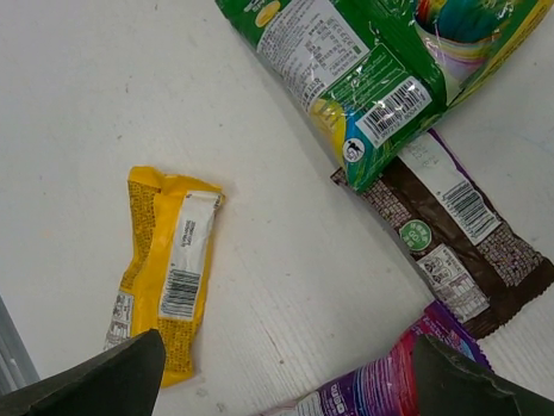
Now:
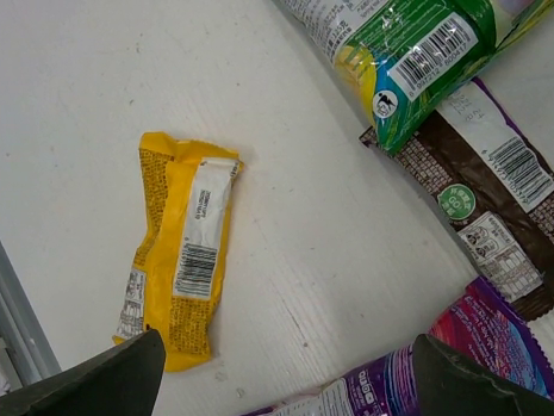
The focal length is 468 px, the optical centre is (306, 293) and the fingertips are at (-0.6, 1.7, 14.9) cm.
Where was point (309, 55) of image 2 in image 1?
[286, 102]
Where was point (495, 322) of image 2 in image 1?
[449, 340]
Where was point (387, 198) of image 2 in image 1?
[355, 230]
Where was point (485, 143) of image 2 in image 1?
[439, 185]
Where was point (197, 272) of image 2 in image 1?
[181, 295]
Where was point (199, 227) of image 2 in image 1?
[184, 254]
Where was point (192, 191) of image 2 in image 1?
[178, 221]
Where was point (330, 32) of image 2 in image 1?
[306, 86]
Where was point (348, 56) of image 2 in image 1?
[321, 108]
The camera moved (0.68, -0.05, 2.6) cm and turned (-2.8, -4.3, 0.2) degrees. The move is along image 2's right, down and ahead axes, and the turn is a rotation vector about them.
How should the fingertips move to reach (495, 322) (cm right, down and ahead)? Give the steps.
In image 1: (449, 340)
Lens distortion: small
Without the rotation = (449, 340) rotated by (2.8, 4.3, -0.2) degrees = (488, 317)
Parallax in x = 488 - 495 = -7 px, too small to triangulate
Depth by eye ≈ 21.0 cm
Right of the camera = (x - centre x) × depth / focal length = (495 - 306) × 21.0 / 468 = 8.5 cm
Down from the camera = (y - centre y) × depth / focal length = (322 - 293) × 21.0 / 468 = 1.3 cm
From the fingertips = (right, down, depth) - fingertips = (8.5, 1.3, 21.0) - (-0.6, 1.7, 14.9) = (9.1, -0.4, 6.1) cm
Would closing now pinch that exact spot? no
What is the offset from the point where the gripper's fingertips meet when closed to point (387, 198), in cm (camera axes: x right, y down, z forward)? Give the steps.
In image 1: (355, 230)
Lens distortion: small
Without the rotation = (355, 230) rotated by (2.8, 4.3, -0.2) degrees = (391, 205)
Parallax in y = 205 - 198 = 7 px, too small to triangulate
Depth by eye ≈ 24.3 cm
Right of the camera = (x - centre x) × depth / focal length = (387 - 306) × 24.3 / 468 = 4.2 cm
Down from the camera = (y - centre y) × depth / focal length = (198 - 293) × 24.3 / 468 = -4.9 cm
From the fingertips = (right, down, depth) - fingertips = (4.2, -4.9, 24.3) - (-0.6, 1.7, 14.9) = (4.8, -6.6, 9.4) cm
Would closing now pinch that exact spot? no
